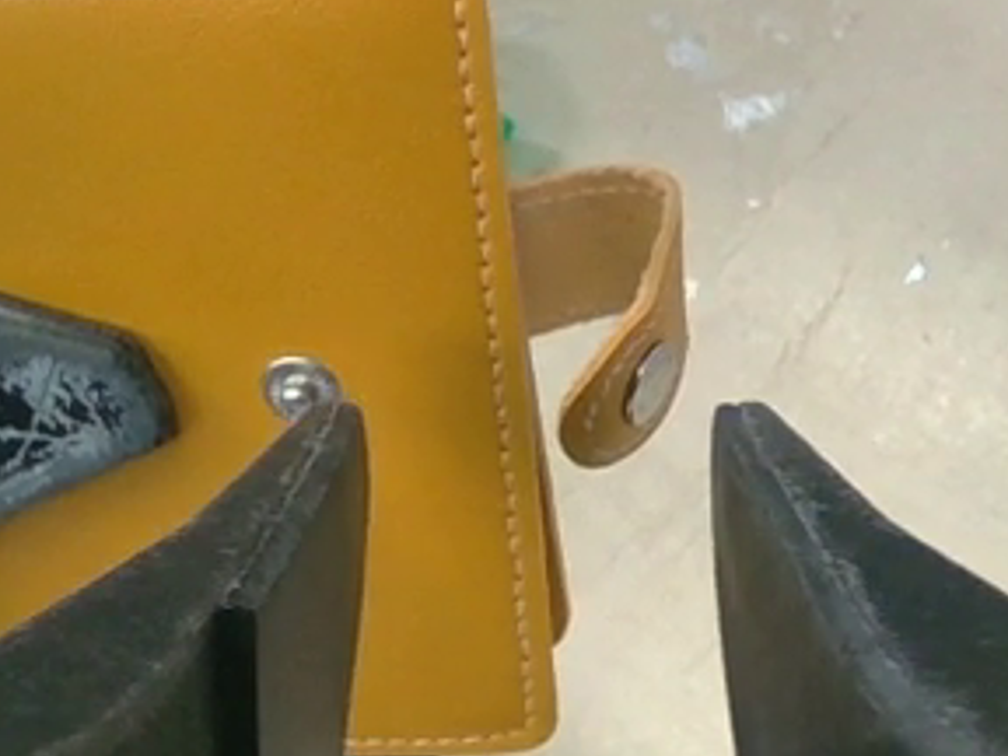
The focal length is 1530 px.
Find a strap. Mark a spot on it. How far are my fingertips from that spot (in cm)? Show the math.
Where the fingertips would meet: pixel (536, 432), depth ~ 15.0 cm
Strap: pixel (593, 215), depth ~ 17.9 cm
Ahead = object depth - fingertip depth = 17.9 - 15.0 = 2.9 cm
Right of the fingertips ~ 0.6 cm
Down from the fingertips ~ -2.2 cm
Distance = sqrt(ahead**2 + right**2 + down**2) = sqrt(2.9**2 + 0.6**2 + (-2.2)**2) = 3.7 cm
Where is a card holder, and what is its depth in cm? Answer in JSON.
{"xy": [148, 75], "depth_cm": 15.3}
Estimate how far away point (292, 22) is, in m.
0.149
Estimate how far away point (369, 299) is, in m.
0.162
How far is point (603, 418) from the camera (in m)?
0.171
